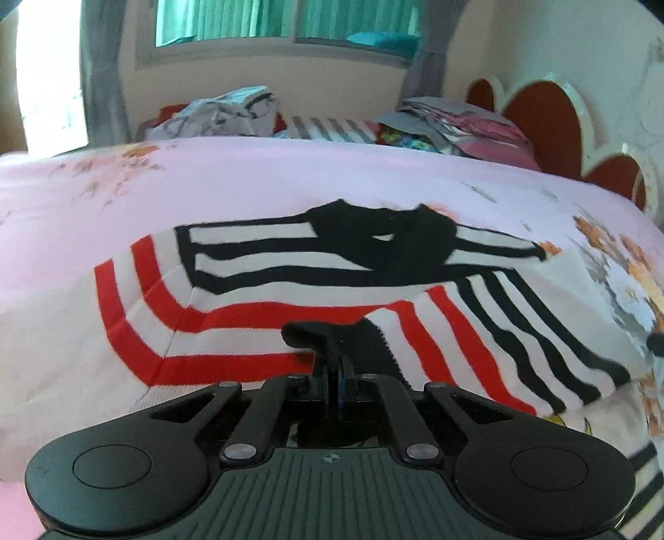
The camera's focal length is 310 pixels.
Input: At what distance from the camera does the yellowish fruit seen at (480, 246) appear in mm? If it isn't there, say 'NOT_FOUND'.
Output: NOT_FOUND
Input: How far off is the red scalloped headboard seen at (540, 112) from whoever took this picture in mm? If it isn't there, say 'NOT_FOUND'.
Output: 1105mm
Input: Give a pixel on the small striped sweater, and its distance along the optical axis in mm. If it isn't there, say 'NOT_FOUND'.
Output: (291, 283), 231mm
Input: Point to the pink floral bedspread, then give the depth in mm. If it isn't there, say 'NOT_FOUND'.
Output: (249, 179), 343mm
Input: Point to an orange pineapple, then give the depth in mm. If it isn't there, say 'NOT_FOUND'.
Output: NOT_FOUND
